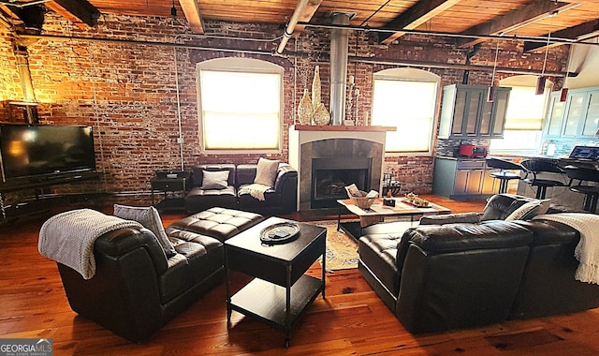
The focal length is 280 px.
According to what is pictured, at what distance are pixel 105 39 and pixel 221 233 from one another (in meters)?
3.74

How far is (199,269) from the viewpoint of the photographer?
7.17 ft

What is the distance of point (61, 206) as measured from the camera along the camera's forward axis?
4598mm

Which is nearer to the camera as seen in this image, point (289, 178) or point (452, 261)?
point (452, 261)

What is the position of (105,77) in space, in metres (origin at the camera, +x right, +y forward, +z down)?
(-3.19, 4.54, -1.65)

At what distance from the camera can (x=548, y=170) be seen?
444 cm

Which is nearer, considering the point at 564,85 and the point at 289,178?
the point at 289,178

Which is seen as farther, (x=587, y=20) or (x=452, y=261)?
(x=587, y=20)

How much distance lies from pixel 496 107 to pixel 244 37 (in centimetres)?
516

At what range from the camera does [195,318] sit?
6.75ft

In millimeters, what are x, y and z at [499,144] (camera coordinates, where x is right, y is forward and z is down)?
(4628, 6410, -770)

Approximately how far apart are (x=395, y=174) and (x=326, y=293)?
4.15 metres

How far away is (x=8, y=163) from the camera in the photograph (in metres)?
3.60

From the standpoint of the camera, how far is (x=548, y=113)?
6340 mm

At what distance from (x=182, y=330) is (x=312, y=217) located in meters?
2.68

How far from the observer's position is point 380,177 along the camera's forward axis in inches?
199

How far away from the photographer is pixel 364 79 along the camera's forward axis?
539cm

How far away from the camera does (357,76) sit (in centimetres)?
535

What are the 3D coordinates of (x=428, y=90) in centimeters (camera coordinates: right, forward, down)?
(267, 573, -181)

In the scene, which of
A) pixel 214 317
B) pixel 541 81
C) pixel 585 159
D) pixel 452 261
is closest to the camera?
pixel 452 261

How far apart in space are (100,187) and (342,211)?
4192 millimetres

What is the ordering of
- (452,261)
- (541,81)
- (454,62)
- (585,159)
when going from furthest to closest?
1. (454,62)
2. (585,159)
3. (541,81)
4. (452,261)

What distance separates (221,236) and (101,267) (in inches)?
39.1
